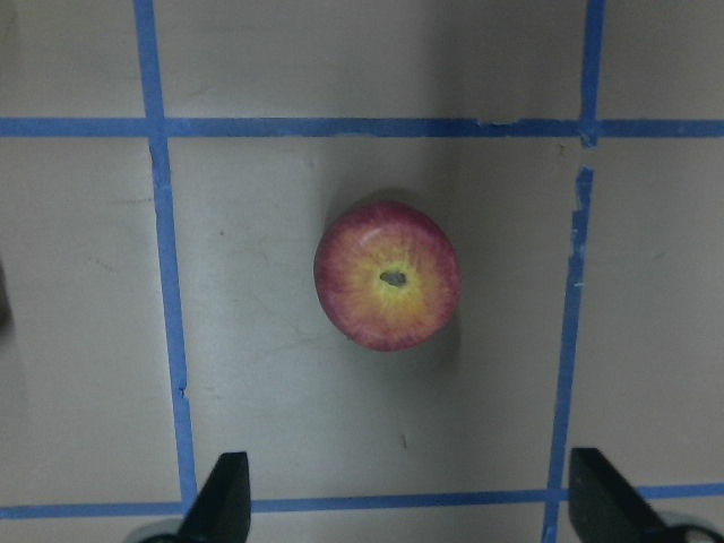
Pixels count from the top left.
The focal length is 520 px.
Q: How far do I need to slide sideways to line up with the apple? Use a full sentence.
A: Centering the tool tip on the apple calls for a sideways translation of 3 mm to the left.
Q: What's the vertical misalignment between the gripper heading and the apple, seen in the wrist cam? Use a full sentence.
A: In the end effector frame, the vertical misalignment between the approach axis and the apple is 52 mm up.
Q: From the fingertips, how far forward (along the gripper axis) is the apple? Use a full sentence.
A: Along where the gripper points, the separation between its tips and the apple is 91 mm.
